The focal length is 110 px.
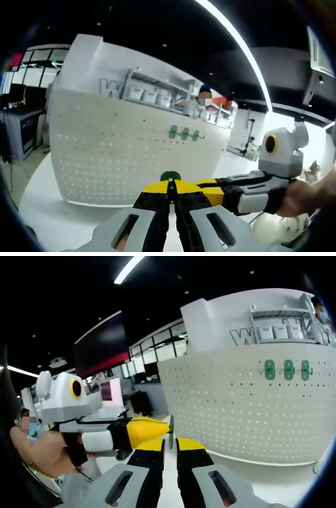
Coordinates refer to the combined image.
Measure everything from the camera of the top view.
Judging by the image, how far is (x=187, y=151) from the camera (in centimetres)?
40.7

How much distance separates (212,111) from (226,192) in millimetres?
4000

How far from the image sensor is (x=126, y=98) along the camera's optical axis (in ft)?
6.348

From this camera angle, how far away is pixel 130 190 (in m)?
0.321

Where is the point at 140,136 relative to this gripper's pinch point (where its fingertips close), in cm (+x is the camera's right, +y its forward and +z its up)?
(-7.7, 17.7, 2.7)

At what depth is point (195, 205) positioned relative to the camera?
0.060 meters

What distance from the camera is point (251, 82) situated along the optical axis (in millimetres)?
2619

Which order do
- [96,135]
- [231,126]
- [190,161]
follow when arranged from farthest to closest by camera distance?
[231,126] > [190,161] > [96,135]

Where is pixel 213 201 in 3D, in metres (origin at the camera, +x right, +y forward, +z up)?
(0.046, 0.091, -0.076)

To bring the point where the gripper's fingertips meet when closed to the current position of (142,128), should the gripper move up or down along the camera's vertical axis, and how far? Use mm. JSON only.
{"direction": "up", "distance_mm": 49}

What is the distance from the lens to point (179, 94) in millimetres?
3202

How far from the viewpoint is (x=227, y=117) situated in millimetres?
4283

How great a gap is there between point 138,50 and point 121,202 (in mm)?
3012

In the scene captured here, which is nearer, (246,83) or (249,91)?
(246,83)

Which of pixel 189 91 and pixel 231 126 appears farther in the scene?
pixel 231 126

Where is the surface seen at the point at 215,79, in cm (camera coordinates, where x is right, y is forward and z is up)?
(152.1, 316.9, 159.1)

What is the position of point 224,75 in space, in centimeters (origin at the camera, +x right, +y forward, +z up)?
(167.3, 279.5, 158.0)

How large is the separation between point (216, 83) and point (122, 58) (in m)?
3.037

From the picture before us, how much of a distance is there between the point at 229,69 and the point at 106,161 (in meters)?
3.285

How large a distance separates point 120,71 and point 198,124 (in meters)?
2.602

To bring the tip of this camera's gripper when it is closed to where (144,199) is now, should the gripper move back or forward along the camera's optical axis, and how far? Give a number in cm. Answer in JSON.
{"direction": "back", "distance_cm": 5.3}

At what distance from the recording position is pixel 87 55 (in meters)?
1.509

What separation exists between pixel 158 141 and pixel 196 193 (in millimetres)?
266

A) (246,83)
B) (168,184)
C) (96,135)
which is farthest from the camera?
(246,83)

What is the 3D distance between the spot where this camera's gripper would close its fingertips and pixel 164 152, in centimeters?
23.3

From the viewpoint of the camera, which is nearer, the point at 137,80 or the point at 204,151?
the point at 204,151

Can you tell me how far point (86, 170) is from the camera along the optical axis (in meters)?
0.235
